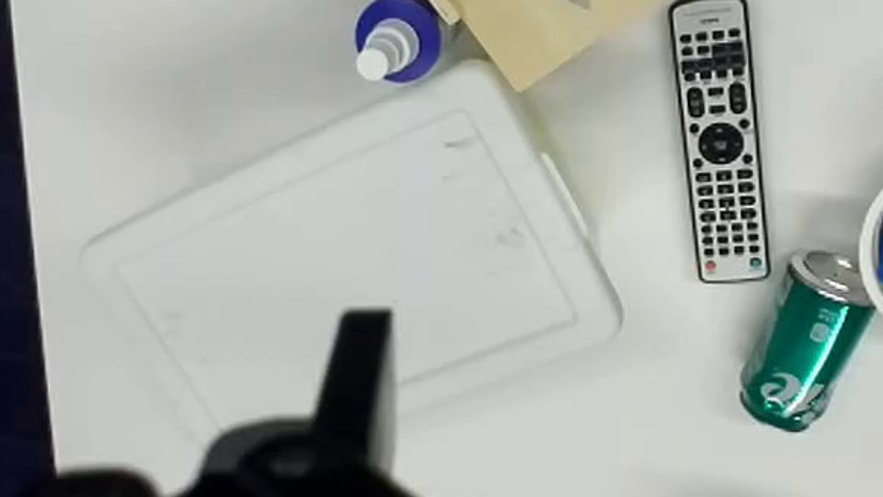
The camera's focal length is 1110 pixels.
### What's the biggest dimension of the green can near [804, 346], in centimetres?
12.9 centimetres

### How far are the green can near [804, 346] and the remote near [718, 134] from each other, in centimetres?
15.8 centimetres

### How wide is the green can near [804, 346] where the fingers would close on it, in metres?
0.060 metres

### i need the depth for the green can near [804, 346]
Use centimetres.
76.4 centimetres

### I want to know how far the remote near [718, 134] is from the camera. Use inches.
30.2 inches

